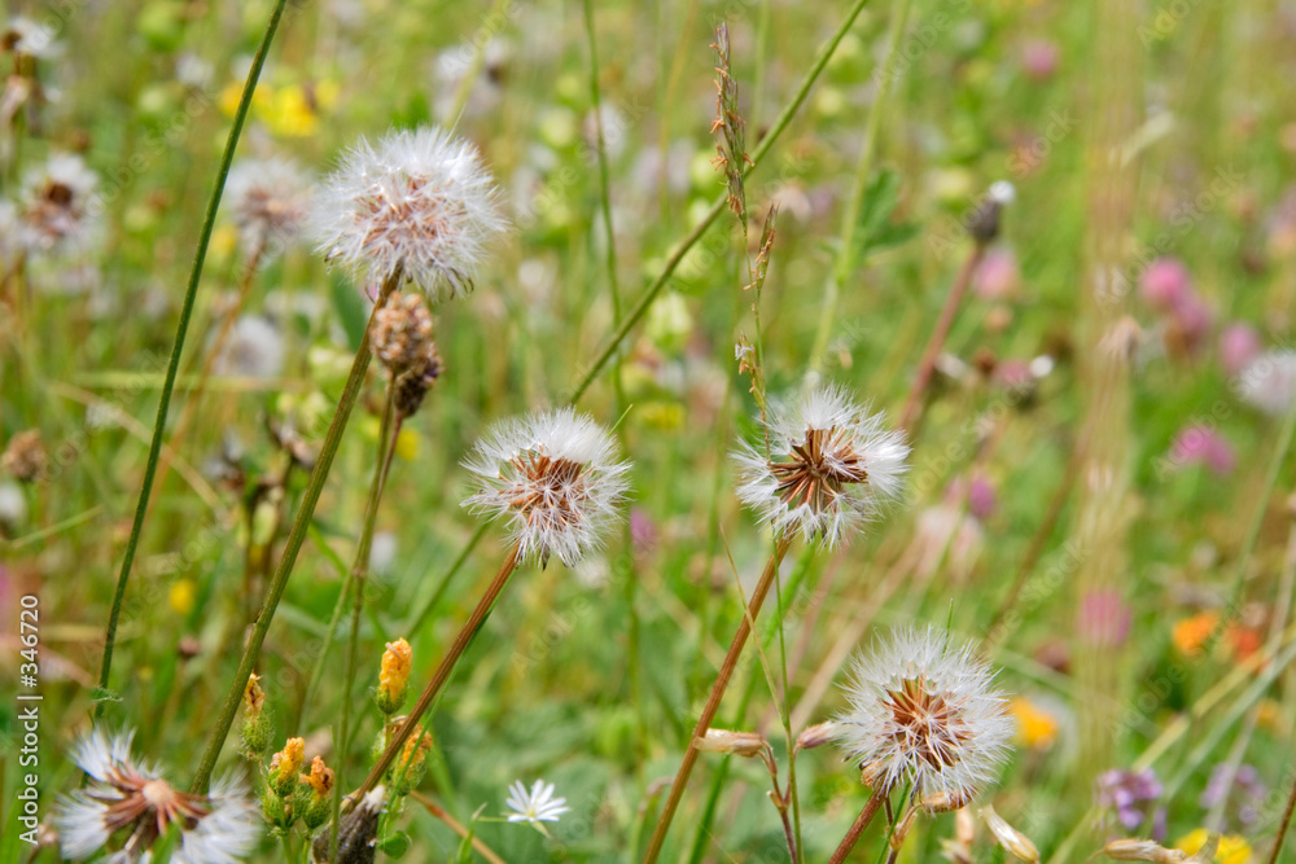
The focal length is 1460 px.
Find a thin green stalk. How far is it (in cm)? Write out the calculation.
Position in the image: (293, 545)
Opposite edges: (196, 790), (398, 273)
Size in pixels = √((398 - 196)² + (790 - 273)²) = 555 px
True size ≈ 10.8 cm
Distance from the camera = focal length × true size / size in pixels = 1460 × 10.8 / 555 = 28.4 cm
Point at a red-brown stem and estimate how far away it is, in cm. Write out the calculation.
Position in the image: (442, 671)
Opposite edges: (359, 798), (520, 549)
Size in pixels = √((520 - 359)² + (798 - 549)²) = 297 px
True size ≈ 5.8 cm
Distance from the camera = focal length × true size / size in pixels = 1460 × 5.8 / 297 = 28.5 cm
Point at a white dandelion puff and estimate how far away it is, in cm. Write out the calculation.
Position in the image: (411, 211)
Opposite edges: (315, 205), (503, 219)
Size in pixels = √((503 - 315)² + (219 - 205)²) = 189 px
True size ≈ 4.0 cm
Distance from the camera = focal length × true size / size in pixels = 1460 × 4.0 / 189 = 30.9 cm
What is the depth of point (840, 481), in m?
0.29
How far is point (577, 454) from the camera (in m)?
0.29
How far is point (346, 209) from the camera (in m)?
0.32
